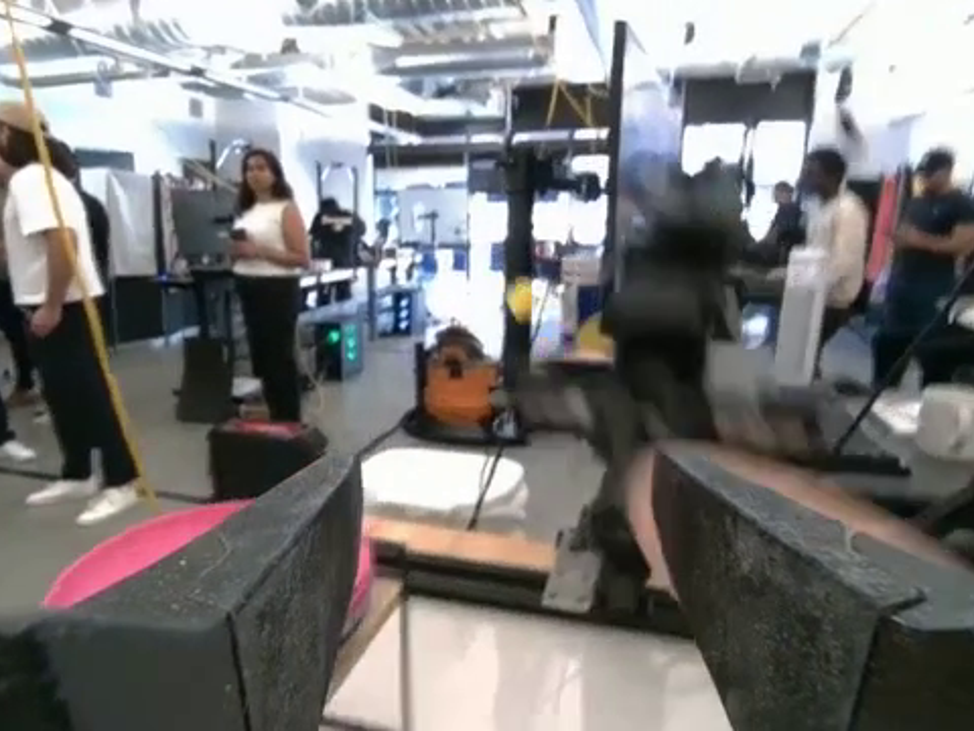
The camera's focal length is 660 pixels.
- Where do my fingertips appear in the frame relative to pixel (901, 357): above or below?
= below
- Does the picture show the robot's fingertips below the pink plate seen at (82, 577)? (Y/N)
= N
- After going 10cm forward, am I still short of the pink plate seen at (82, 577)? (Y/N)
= Y
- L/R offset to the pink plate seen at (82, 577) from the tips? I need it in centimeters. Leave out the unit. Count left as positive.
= 25.1
